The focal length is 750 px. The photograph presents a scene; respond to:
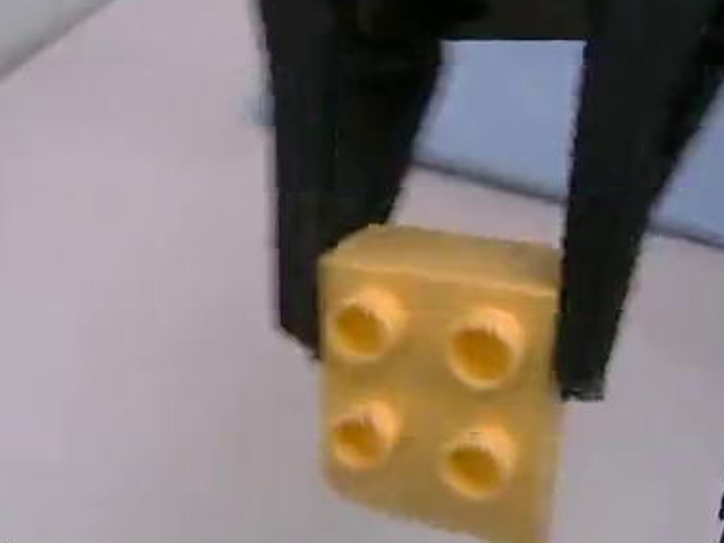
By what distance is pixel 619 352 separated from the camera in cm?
42.6

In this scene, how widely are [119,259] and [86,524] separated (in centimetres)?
16.7

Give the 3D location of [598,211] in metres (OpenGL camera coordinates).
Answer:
(0.026, 0.007, -0.083)

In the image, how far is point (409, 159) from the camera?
133 millimetres

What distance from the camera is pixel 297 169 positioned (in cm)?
9.8

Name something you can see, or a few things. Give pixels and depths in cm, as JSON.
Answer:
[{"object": "yellow block", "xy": [423, 398], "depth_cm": 9.5}]

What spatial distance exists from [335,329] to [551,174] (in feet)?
1.51

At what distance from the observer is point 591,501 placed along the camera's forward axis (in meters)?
0.35

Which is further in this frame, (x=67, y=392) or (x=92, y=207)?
(x=92, y=207)

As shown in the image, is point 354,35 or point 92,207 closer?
point 354,35

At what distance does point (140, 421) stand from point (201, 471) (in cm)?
4.1

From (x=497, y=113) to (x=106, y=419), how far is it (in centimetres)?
37.2

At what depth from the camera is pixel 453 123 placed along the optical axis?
0.56m

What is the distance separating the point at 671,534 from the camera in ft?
1.14

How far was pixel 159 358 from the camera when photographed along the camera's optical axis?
389mm

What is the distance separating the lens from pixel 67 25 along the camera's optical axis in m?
0.65

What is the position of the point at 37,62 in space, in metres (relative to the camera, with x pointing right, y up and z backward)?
(-0.261, 0.168, -0.590)

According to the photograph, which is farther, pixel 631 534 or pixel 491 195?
pixel 491 195
